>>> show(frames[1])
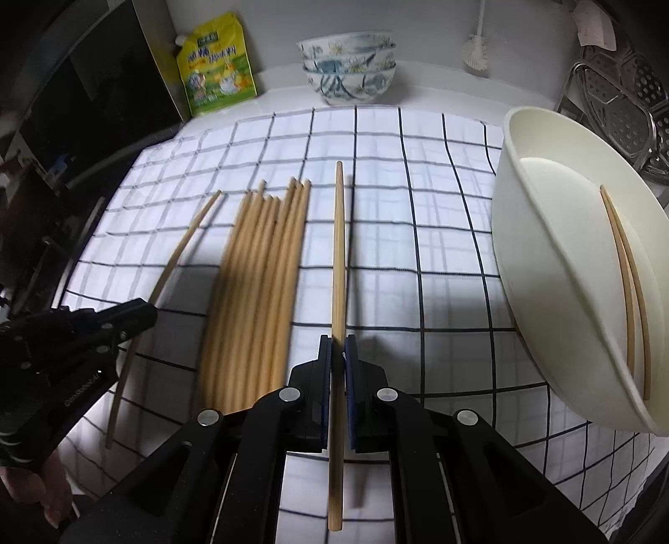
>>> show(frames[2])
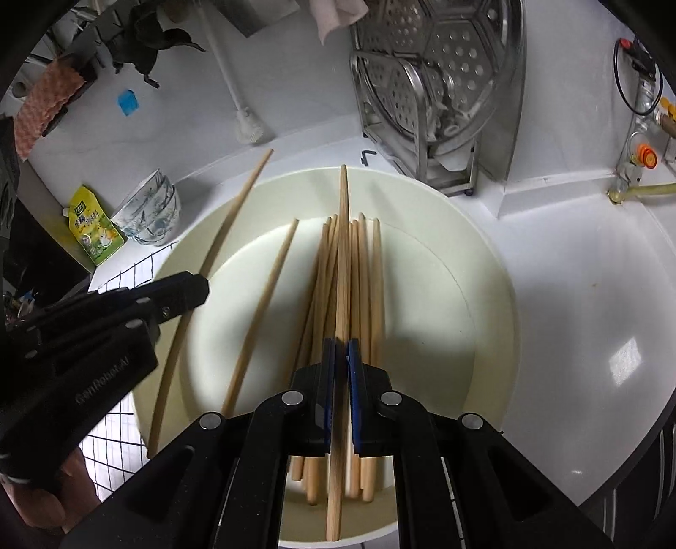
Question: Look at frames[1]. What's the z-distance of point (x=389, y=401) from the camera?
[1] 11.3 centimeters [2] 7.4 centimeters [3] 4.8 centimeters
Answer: [2]

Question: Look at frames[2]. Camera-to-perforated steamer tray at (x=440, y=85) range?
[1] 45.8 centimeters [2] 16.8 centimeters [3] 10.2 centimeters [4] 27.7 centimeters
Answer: [2]

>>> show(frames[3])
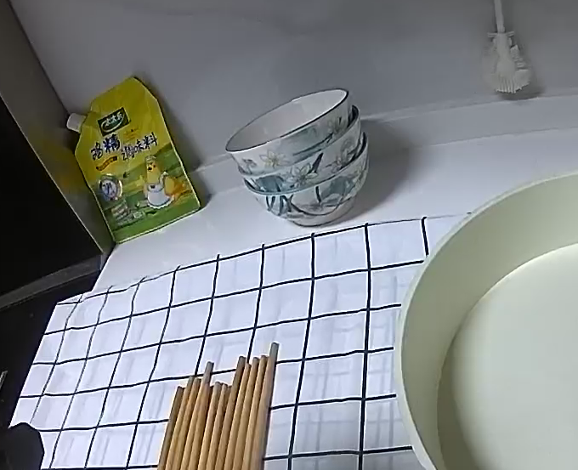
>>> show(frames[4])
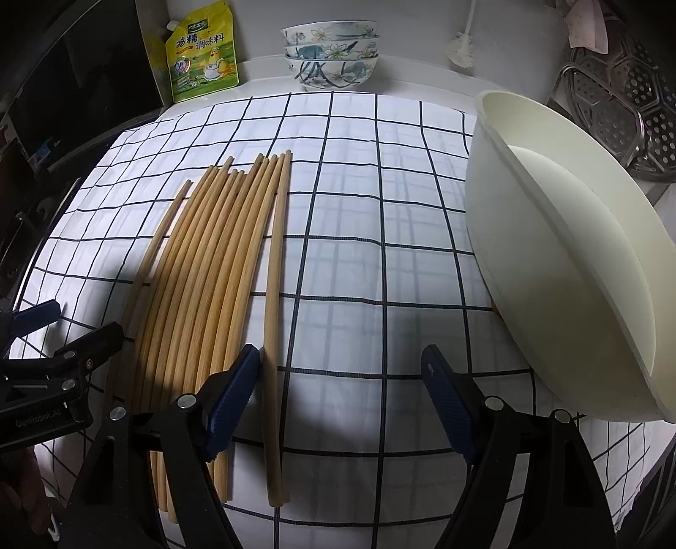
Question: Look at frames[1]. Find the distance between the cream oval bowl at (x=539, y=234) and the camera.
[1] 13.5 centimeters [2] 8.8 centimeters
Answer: [2]

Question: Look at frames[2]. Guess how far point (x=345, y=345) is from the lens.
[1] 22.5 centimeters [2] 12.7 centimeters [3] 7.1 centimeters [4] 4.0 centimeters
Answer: [2]

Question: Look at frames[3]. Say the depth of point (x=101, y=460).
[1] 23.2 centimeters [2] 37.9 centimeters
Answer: [2]

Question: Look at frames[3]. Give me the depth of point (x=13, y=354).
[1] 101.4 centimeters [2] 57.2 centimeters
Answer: [2]

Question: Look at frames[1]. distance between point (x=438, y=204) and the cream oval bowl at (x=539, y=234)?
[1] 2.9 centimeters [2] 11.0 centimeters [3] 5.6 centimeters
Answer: [2]

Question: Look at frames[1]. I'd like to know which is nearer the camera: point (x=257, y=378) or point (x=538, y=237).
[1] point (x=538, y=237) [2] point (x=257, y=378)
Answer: [1]

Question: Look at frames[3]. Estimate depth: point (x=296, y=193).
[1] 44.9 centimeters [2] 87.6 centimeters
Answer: [1]

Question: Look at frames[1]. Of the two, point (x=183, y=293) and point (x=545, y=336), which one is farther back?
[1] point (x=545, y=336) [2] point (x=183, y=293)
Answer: [2]

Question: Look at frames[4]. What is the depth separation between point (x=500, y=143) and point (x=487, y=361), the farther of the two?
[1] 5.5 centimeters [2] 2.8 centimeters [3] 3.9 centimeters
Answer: [3]

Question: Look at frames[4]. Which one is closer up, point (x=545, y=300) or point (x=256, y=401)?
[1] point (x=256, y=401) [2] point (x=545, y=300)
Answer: [2]

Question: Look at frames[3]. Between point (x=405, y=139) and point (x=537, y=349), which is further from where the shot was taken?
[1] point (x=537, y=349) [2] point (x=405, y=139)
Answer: [2]

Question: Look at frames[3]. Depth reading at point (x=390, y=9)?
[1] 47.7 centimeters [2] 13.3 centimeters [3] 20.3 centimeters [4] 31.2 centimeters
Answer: [1]

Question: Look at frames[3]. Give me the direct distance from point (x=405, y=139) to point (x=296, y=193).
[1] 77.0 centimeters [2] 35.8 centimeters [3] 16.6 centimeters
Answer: [3]

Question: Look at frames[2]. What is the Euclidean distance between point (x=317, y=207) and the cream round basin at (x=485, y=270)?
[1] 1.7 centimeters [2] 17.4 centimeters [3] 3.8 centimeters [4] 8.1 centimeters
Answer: [2]

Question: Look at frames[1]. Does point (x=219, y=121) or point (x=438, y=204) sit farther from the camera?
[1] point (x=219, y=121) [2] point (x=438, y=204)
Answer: [1]

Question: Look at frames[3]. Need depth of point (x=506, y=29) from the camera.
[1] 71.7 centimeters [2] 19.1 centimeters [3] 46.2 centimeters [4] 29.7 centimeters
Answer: [3]

